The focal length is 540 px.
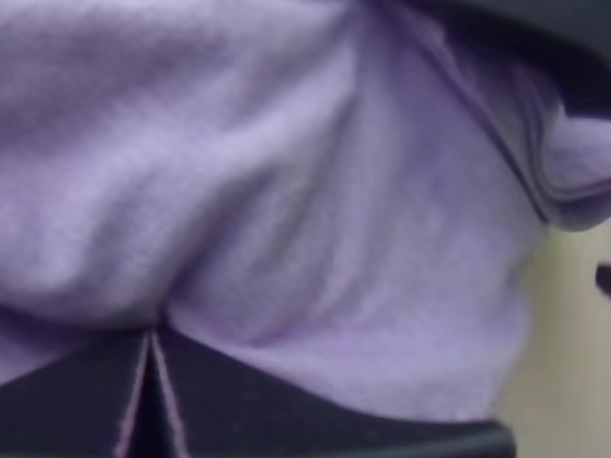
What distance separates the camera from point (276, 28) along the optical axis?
116 mm

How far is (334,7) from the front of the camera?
0.13 meters

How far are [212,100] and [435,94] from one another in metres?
0.08

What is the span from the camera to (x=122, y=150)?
9.0 centimetres

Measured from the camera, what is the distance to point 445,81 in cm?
15.5

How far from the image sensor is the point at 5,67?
7.8 centimetres

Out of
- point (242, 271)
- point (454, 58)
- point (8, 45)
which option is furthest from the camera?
point (454, 58)

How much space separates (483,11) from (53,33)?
0.10 m

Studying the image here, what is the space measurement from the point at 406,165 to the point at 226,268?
2.43 inches

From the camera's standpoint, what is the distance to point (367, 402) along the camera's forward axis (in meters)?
0.11

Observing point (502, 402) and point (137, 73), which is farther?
point (502, 402)

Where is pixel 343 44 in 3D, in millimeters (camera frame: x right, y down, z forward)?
(11, -46, 133)

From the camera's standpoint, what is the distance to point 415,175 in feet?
0.46

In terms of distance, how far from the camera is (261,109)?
0.361 feet

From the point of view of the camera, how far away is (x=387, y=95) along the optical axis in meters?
0.14

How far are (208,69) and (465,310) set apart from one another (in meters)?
0.09

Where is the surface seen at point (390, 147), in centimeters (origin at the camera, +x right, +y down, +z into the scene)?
(2.2, -2.0, 13.6)

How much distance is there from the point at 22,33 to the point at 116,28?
0.71 inches

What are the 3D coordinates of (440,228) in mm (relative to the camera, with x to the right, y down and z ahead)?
(36, 0, 141)

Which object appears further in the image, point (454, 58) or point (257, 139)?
point (454, 58)

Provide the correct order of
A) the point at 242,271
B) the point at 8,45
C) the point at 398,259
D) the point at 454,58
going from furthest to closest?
the point at 454,58 > the point at 398,259 > the point at 242,271 > the point at 8,45

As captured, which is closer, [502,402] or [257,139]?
[257,139]

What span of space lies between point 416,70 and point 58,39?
102 mm
